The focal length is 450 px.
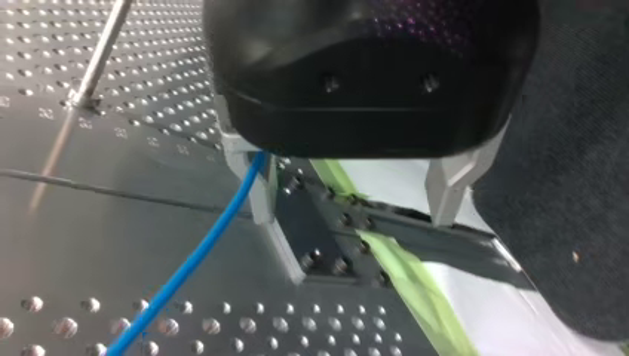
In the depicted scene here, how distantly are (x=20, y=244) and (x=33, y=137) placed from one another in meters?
0.073

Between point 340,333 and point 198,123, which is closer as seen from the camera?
point 340,333

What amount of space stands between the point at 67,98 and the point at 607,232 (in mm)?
559

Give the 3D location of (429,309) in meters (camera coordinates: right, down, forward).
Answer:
(0.080, 0.086, 0.330)

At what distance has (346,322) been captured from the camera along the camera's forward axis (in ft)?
0.862

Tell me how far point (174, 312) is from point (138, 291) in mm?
17

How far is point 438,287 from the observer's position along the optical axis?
1.176 feet

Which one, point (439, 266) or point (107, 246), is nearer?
point (107, 246)

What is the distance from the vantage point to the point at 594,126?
22.47 inches

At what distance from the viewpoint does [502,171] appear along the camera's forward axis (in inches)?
26.48

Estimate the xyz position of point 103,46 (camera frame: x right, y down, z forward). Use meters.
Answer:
(-0.122, -0.082, 0.254)

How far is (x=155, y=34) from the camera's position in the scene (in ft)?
1.358

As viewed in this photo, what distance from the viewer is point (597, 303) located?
1.668 ft

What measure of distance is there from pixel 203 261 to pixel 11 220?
0.085 meters

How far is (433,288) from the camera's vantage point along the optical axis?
35.3 cm

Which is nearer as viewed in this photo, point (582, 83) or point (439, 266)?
point (439, 266)

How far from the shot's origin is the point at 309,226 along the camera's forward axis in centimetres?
31.2

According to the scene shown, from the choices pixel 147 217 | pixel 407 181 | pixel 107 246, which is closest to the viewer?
pixel 107 246

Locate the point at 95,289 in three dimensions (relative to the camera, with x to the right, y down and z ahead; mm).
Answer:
(-90, 39, 181)

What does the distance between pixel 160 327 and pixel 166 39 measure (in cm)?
32.1

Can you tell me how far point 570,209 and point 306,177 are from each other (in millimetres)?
377

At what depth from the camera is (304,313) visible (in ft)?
0.808

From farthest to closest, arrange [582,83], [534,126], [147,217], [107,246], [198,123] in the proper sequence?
[534,126] > [582,83] > [198,123] > [147,217] > [107,246]
